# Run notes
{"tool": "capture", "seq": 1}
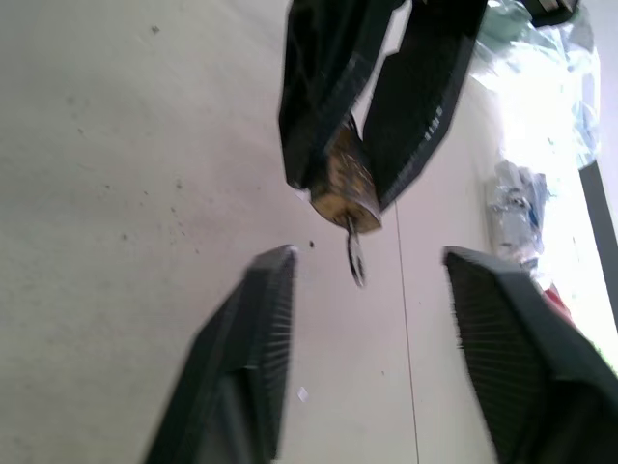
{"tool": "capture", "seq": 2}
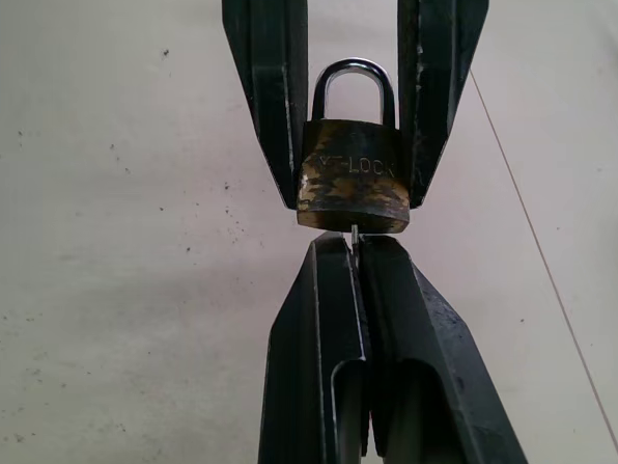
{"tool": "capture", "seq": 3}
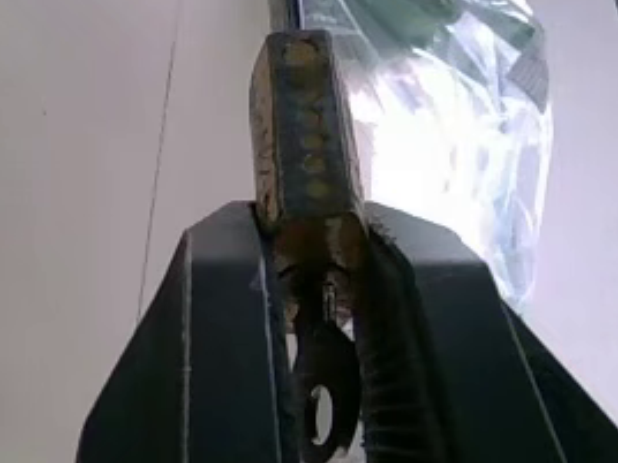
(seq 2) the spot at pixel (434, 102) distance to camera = 7.9 centimeters
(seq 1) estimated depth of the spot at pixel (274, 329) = 6.9 centimeters
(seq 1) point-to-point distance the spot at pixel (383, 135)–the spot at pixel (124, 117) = 10.0 centimeters
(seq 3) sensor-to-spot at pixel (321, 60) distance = 11.6 centimeters
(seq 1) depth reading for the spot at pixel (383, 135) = 10.9 centimeters
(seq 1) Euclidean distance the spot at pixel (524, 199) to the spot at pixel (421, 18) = 33.4 centimeters
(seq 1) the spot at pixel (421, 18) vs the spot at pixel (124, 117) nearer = The spot at pixel (421, 18)
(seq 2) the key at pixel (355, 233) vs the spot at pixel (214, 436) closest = The key at pixel (355, 233)
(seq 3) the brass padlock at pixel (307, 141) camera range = 10.0 centimeters
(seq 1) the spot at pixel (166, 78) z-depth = 16.1 centimeters
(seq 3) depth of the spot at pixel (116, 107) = 29.2 centimeters
